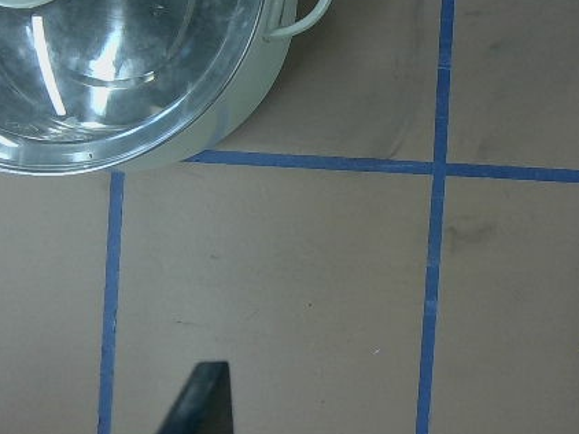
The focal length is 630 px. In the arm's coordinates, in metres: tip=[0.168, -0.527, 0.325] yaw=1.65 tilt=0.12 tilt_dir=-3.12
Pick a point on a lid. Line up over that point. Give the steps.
Lid: at (96, 8)
Where the gripper would land: (387, 225)
Offset right in the image ≈ -0.173 m
Offset up in the image ≈ 0.145 m
Image right, in the arm's axes = (cos(yaw), sin(yaw)) = (cos(1.65), sin(1.65)) = (-0.079, 0.997)
Image up, in the arm's axes = (-sin(yaw), cos(yaw)) = (-0.997, -0.079)
Move = offset right · image right + offset up · image up = -0.173 · (-0.079, 0.997) + 0.145 · (-0.997, -0.079) = (-0.131, -0.184) m
Goal = tip + move = (0.168, -0.527) + (-0.131, -0.184) = (0.037, -0.711) m
Distance to move = √((-0.131)² + (-0.184)²) = 0.226 m
Lined up before the move (within 0.02 m)? 0.226 ≥ 0.02, so no
